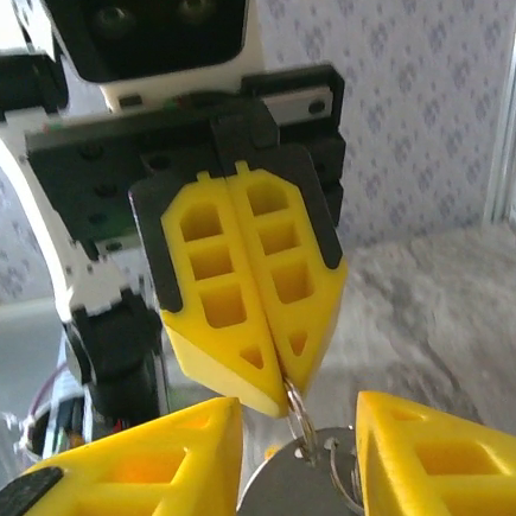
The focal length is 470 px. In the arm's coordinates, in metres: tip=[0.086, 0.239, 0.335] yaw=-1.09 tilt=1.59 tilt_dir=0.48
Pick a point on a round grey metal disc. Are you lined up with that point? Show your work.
Round grey metal disc: at (299, 490)
Going straight down, the gripper lands at: (304, 508)
Offset right in the picture ~ -0.001 m
Offset up in the picture ~ 0.004 m
Picture right, in the arm's axes = (cos(yaw), sin(yaw)) = (cos(-1.09), sin(-1.09)) = (0.462, -0.887)
Picture up, in the arm's axes = (-sin(yaw), cos(yaw)) = (0.887, 0.462)
Move = offset right * picture right + offset up * picture up = -0.001 * (0.462, -0.887) + 0.004 * (0.887, 0.462) = (0.003, 0.003) m
Goal = tip + move = (0.086, 0.239) + (0.003, 0.003) = (0.089, 0.242) m
Length of the move = sqrt(0.003**2 + 0.003**2) = 0.004 m
Lined up (within 0.02 m)? 0.004 < 0.02, so yes
